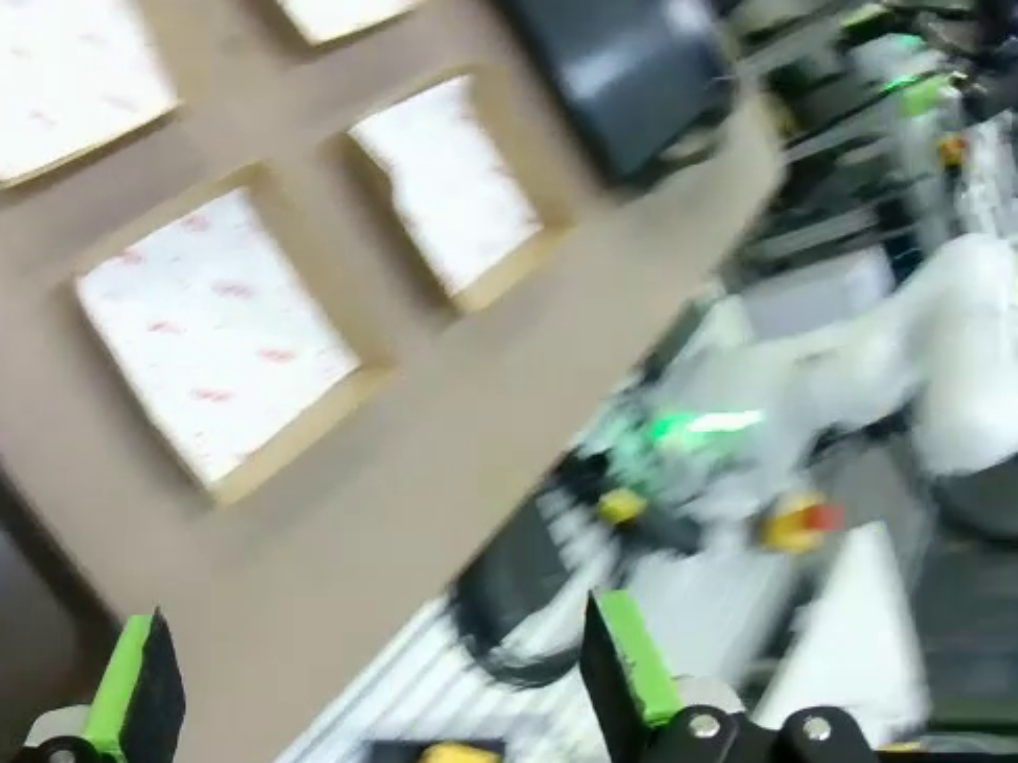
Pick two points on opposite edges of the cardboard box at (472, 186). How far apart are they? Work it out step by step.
Actual size ≈ 15.5 cm
Opposite edges: (404, 90), (532, 270)
Size in the image = √((532 − 404)² + (270 − 90)²) = 221 px
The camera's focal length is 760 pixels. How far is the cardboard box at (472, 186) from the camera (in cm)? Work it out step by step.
Distance from the camera = focal length × actual size ÷ size in the image = 760 × 15.5 ÷ 221 = 53.3 cm
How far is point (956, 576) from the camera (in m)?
2.721
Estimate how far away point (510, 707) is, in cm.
65.4
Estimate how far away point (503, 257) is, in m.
0.534
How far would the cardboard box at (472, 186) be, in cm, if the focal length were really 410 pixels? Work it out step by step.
Distance from the camera = focal length × actual size ÷ size in the image = 410 × 15.5 ÷ 221 = 28.8 cm
